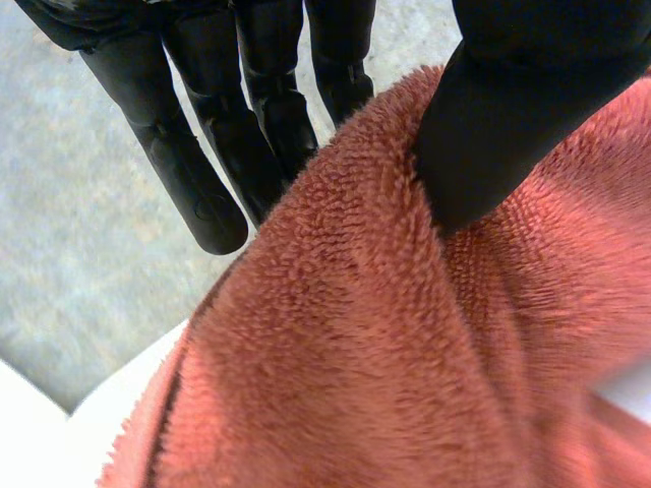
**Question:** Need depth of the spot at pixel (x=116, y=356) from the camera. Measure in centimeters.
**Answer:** 60.5 centimeters

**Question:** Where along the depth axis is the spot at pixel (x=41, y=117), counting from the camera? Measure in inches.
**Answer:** 20.2 inches

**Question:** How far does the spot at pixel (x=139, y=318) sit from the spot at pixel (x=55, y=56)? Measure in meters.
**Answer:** 0.373 meters

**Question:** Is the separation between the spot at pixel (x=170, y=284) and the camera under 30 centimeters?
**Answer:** No

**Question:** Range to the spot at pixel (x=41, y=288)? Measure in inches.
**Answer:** 21.8 inches

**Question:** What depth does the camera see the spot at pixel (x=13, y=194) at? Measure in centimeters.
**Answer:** 52.0 centimeters

